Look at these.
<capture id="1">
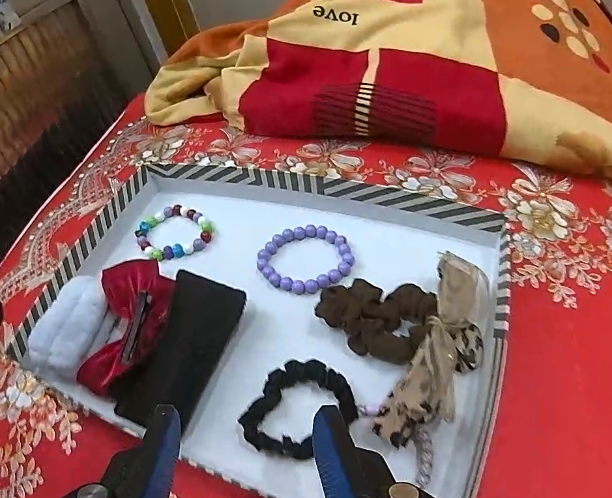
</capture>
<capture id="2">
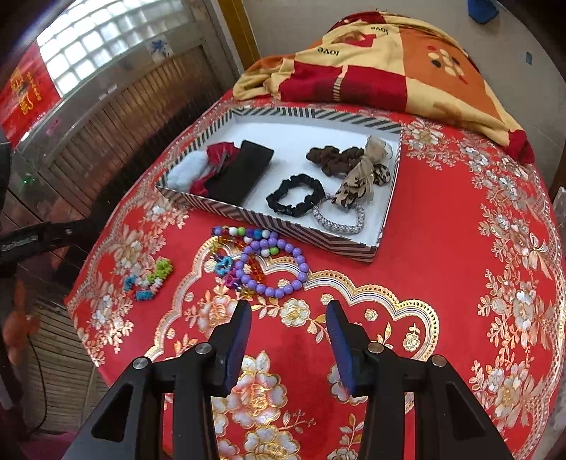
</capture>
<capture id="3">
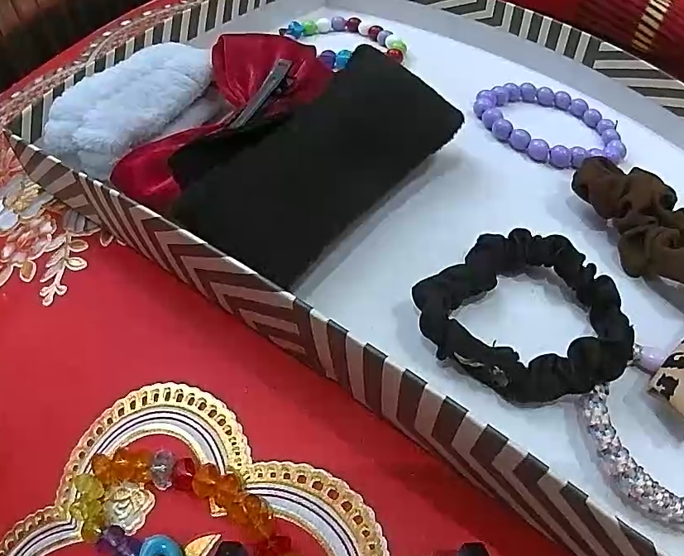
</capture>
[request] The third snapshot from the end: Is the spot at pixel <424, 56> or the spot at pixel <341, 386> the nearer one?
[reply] the spot at pixel <341, 386>
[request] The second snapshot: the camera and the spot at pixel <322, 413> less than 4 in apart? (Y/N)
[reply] N
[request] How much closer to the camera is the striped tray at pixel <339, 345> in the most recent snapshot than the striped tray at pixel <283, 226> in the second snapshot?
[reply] 4.0 in
